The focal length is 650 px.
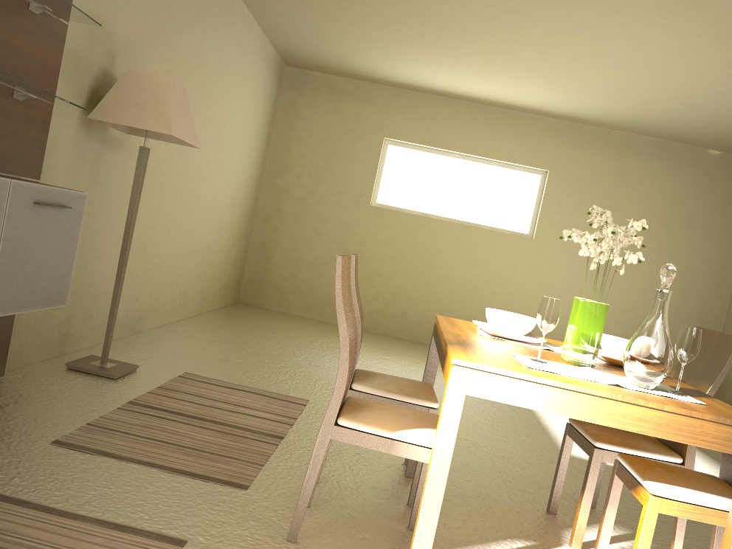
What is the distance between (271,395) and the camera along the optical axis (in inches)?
164

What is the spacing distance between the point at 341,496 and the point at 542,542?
0.87m

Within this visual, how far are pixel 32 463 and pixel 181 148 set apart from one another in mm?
3303

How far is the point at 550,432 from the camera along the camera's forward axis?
188 inches

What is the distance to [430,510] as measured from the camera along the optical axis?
202cm

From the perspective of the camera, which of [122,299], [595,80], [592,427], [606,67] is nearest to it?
[592,427]

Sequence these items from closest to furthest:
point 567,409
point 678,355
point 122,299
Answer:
point 567,409
point 678,355
point 122,299

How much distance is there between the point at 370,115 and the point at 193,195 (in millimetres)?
2992

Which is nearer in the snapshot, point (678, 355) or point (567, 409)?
point (567, 409)

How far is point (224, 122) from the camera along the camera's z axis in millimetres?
6199

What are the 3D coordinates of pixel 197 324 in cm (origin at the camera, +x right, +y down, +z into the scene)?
(-158, 47, 615)

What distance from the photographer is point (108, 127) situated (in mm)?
4043

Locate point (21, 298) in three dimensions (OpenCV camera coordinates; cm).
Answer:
(-149, 10, 282)

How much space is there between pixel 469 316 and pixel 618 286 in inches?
71.4

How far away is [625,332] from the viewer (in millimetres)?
7875

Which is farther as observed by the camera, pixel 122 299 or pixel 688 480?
pixel 122 299

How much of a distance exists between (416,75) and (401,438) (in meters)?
5.74

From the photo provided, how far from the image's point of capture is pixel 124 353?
175 inches

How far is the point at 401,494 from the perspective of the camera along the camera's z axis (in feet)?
9.71

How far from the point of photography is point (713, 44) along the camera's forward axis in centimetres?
474

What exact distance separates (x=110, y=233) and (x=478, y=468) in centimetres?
279

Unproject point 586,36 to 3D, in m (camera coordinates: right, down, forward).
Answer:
(1.71, -1.85, 5.09)

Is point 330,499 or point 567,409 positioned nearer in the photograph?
point 567,409
